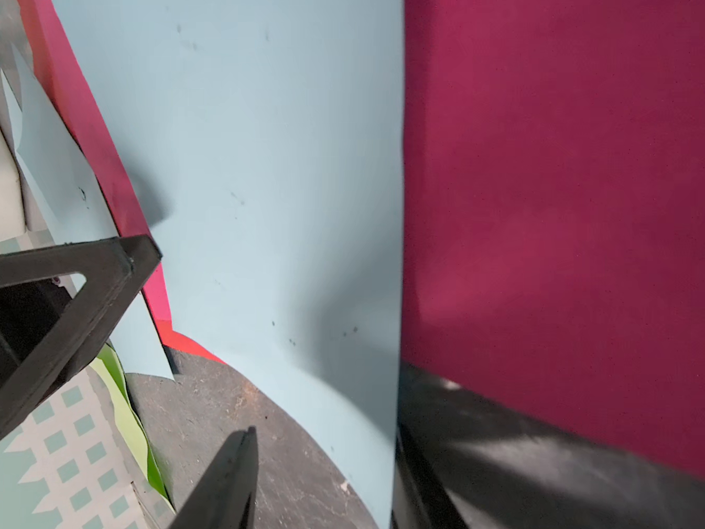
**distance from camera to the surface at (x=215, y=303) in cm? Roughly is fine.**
14 centimetres

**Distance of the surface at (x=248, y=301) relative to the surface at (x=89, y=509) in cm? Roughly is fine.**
86 centimetres

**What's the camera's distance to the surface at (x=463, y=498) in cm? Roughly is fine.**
9 centimetres

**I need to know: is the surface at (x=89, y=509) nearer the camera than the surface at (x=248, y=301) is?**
No

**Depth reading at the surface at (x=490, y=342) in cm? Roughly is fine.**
7 centimetres

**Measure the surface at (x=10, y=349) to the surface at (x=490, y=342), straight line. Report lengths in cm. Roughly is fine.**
17 centimetres

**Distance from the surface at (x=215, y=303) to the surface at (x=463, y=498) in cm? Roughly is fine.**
11 centimetres

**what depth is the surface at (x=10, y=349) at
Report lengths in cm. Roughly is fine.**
13 centimetres

